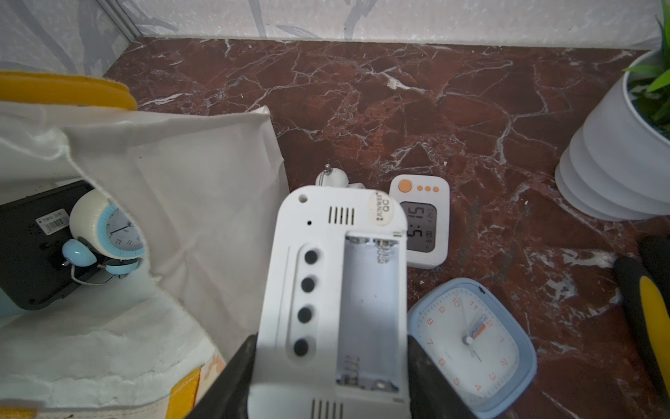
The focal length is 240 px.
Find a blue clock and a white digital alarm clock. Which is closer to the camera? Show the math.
Blue clock: at (471, 336), depth ≈ 21.3 cm
White digital alarm clock: at (419, 192), depth ≈ 27.3 cm
Compare the depths: 21.3 < 27.3
Answer: blue clock
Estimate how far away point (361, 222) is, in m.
0.10
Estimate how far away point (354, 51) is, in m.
0.45
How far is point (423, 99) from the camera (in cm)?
37.8
